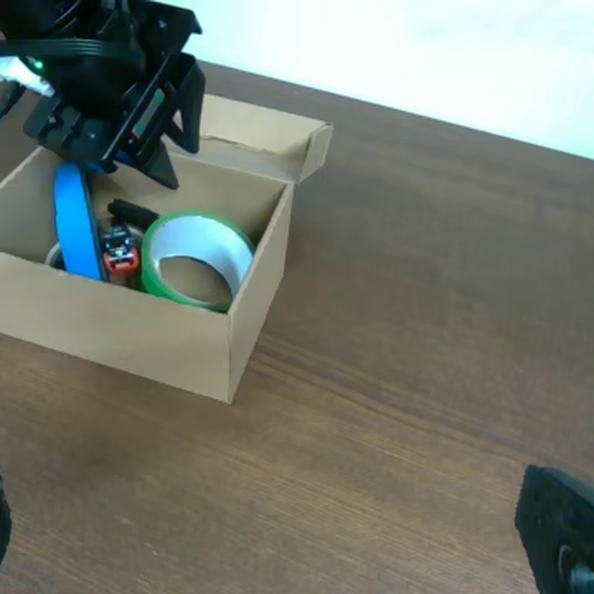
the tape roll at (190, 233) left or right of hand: left
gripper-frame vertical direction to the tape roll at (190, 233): down
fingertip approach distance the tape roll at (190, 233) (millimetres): 327
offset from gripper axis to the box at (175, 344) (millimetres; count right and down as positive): [-59, 95]
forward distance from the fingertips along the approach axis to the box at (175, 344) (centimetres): 21.9
